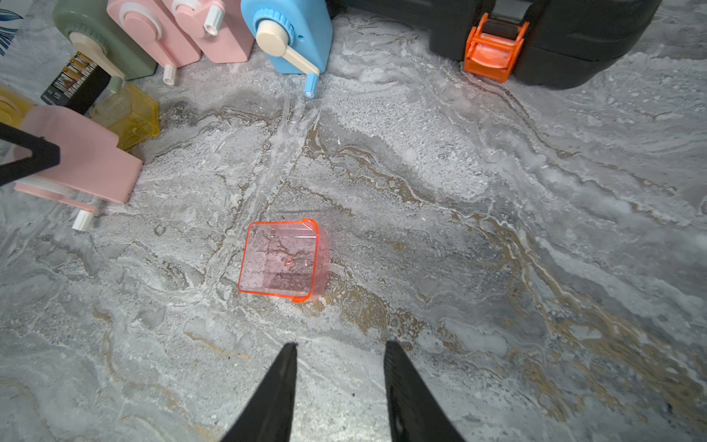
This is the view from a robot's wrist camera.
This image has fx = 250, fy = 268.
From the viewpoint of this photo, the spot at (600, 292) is 16 centimeters away.
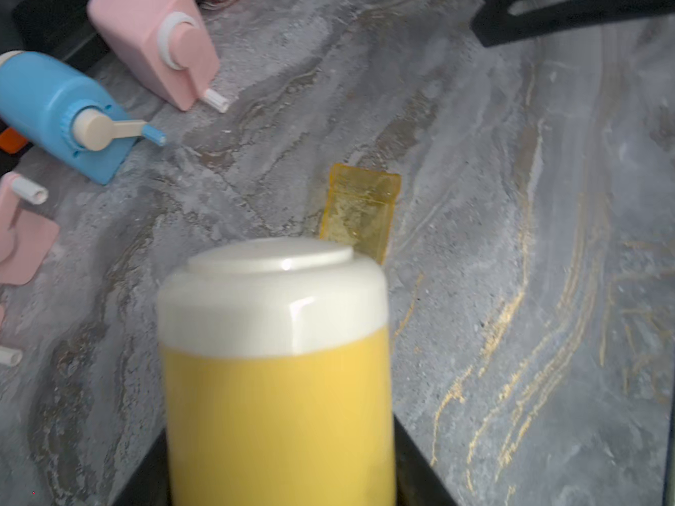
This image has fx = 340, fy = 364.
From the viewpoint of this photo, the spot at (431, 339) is 24 centimeters away.
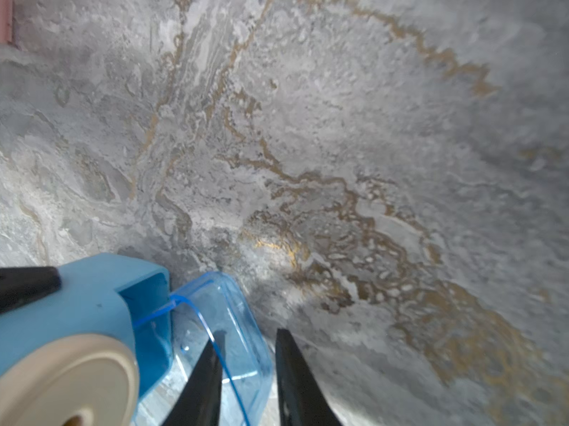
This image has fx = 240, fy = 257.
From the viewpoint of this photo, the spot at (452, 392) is 9 centimeters away.
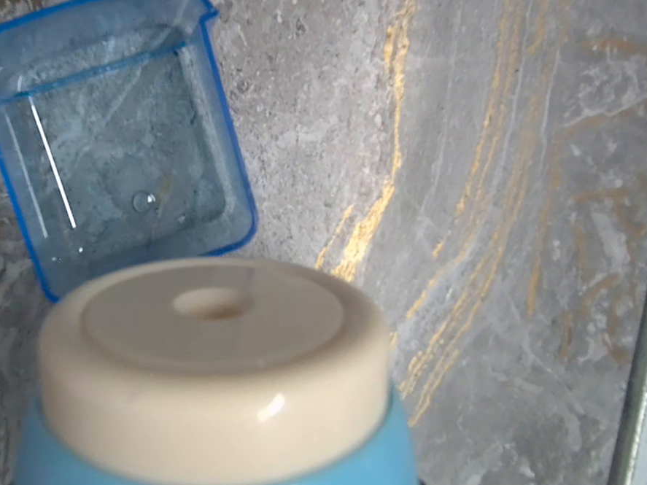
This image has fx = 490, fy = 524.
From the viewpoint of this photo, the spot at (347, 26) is 14 centimeters away.
